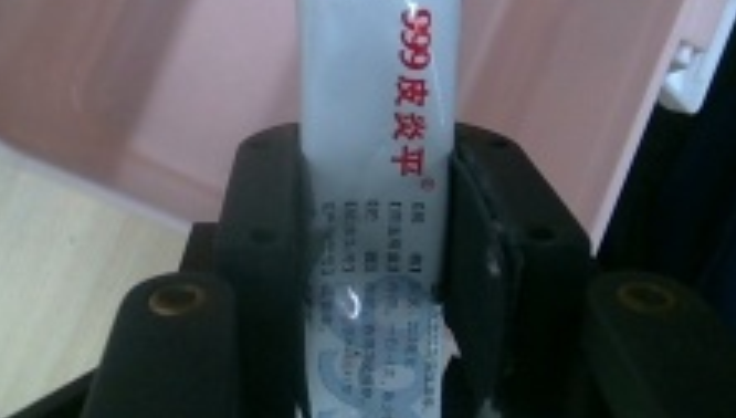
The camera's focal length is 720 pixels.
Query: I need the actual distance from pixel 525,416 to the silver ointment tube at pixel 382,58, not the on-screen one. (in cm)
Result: 4.3 cm
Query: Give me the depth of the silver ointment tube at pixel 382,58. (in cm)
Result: 8.5 cm
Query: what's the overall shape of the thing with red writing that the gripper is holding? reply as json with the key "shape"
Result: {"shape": "long and narrow"}
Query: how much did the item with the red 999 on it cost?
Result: can't tell from the photo
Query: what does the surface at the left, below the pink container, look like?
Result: pale, light wood
